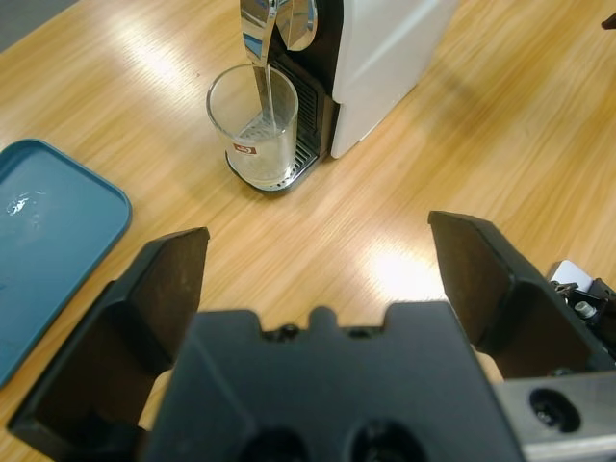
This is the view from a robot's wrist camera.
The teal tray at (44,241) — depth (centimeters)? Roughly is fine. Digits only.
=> 29
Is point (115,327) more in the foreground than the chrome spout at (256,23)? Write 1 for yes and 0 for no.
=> 1
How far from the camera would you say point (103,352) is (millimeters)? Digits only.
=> 68
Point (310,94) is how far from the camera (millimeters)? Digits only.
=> 232
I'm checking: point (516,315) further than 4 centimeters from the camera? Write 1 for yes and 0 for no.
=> 1
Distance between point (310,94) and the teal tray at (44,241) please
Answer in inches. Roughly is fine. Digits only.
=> 12
